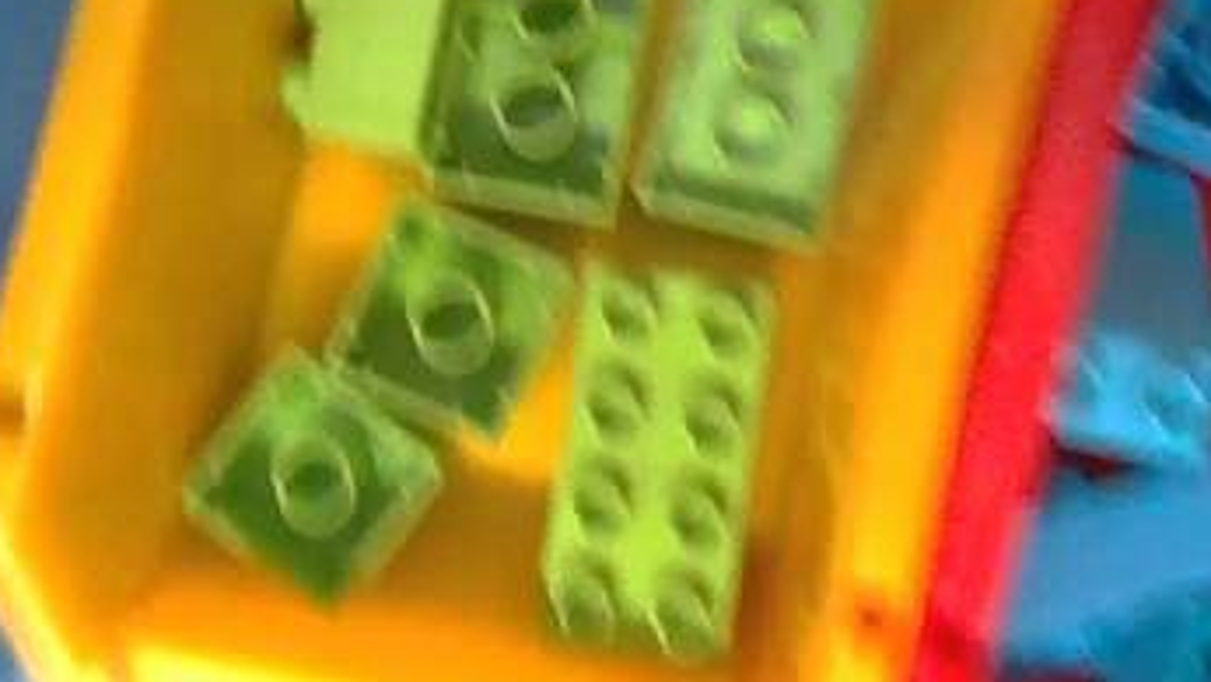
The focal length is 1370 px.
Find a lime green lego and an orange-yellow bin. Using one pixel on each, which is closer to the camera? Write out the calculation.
Lime green lego: pixel (757, 103), depth ≈ 23.3 cm
Orange-yellow bin: pixel (190, 243), depth ≈ 20.4 cm
Depths: 20.4 < 23.3
Closer: orange-yellow bin
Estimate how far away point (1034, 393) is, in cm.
16.8
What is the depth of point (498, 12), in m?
0.223
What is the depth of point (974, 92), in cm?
16.8
